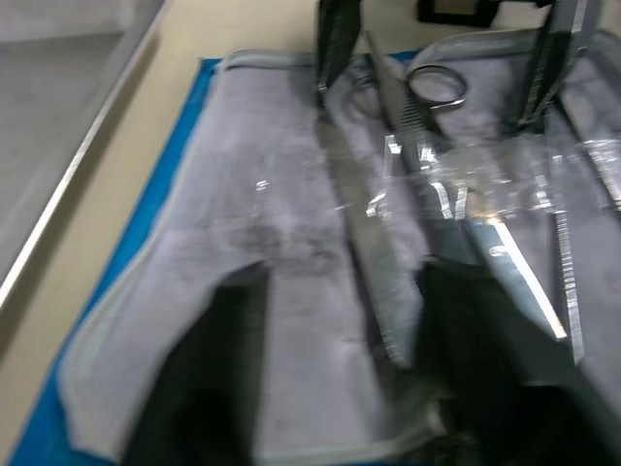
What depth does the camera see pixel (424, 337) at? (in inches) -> Around 3.2 in.
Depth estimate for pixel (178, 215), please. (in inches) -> Around 4.6 in.
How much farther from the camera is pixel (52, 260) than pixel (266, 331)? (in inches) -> Around 1.3 in.
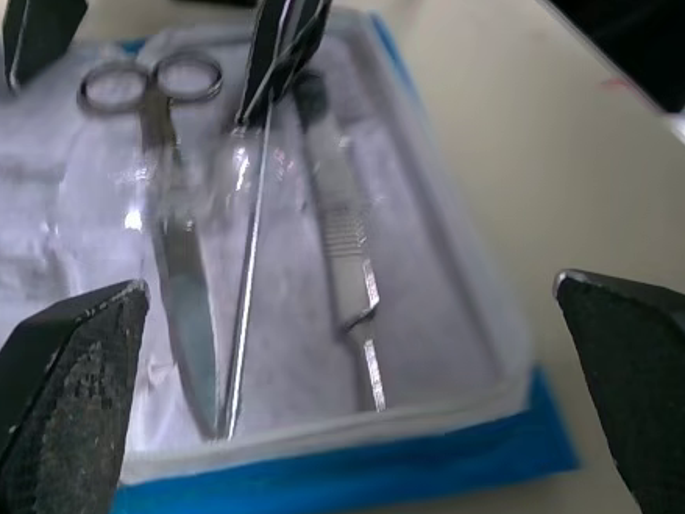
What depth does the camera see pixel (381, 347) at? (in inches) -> Around 4.6 in.
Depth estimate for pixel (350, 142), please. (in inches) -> Around 6.1 in.
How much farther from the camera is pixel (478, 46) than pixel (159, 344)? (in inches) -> Around 3.2 in.
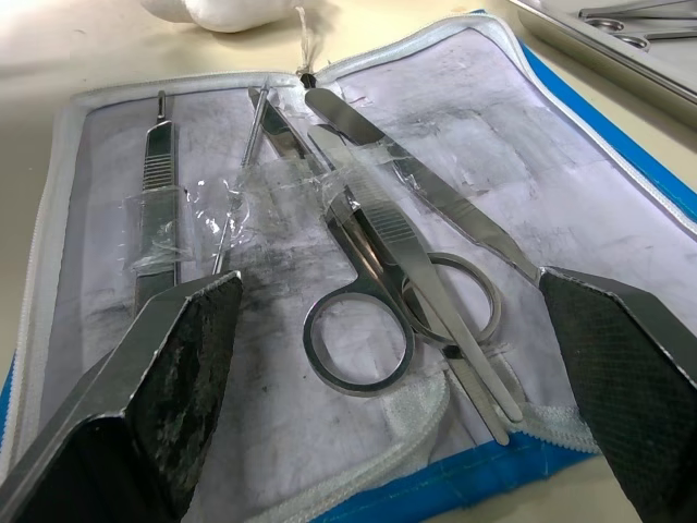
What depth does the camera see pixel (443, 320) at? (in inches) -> Around 3.9 in.
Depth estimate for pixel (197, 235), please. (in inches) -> Around 4.5 in.
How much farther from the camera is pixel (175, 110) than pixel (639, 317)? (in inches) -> Around 3.4 in.
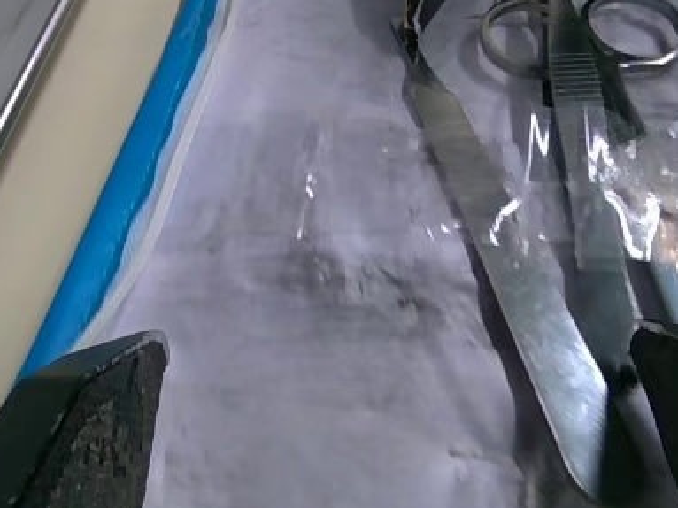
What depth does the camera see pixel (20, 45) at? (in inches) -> Around 6.6 in.
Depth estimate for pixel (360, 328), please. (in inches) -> Around 4.3 in.
